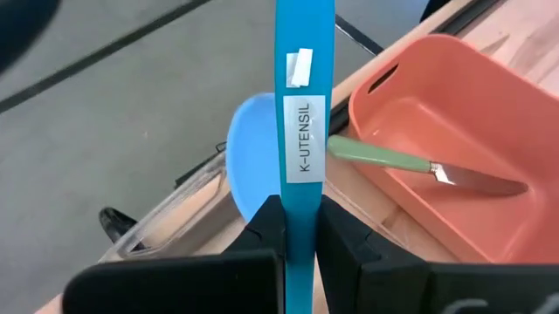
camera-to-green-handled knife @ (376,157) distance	225 mm.
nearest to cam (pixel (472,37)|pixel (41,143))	Pixel (472,37).
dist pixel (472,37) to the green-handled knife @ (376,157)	282 mm.
